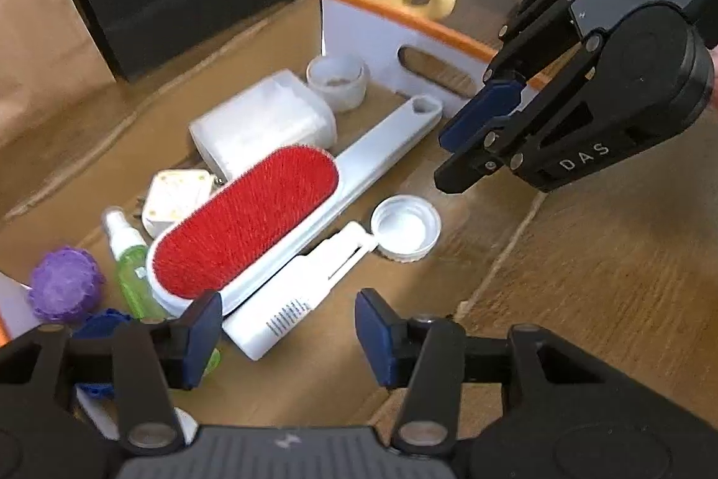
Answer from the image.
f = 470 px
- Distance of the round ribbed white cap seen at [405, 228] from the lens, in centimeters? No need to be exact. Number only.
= 27
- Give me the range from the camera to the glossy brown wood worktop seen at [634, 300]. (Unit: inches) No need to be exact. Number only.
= 9
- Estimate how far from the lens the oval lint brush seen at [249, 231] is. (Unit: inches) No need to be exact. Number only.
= 9
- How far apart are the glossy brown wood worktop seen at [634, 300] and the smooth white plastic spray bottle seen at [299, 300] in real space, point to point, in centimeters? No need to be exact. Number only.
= 21
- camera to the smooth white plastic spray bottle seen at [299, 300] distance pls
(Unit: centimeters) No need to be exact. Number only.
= 24
